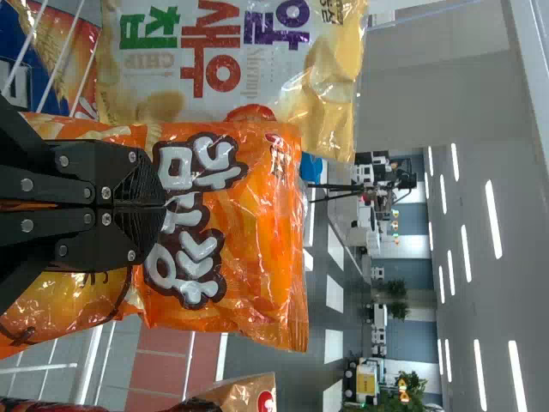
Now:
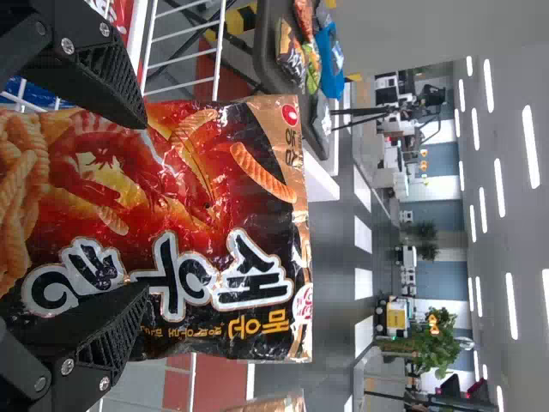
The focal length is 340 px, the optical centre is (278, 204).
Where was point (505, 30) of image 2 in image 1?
[468, 127]
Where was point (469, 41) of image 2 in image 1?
[438, 133]
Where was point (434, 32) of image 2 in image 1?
[406, 123]
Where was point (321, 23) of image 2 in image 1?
hidden
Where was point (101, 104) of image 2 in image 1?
moved
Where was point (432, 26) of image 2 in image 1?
[405, 118]
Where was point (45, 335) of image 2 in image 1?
on the gripper
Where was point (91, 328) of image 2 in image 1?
on the gripper
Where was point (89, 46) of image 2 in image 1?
on the gripper
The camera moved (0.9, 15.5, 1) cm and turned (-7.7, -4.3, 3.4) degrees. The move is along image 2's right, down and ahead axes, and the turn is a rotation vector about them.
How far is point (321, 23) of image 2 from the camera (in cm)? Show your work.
Same point in image 1: hidden, so can't triangulate
Depth: about 150.8 cm
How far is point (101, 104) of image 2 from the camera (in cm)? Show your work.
Same point in image 1: it moved, so can't triangulate
Depth: about 13.1 cm
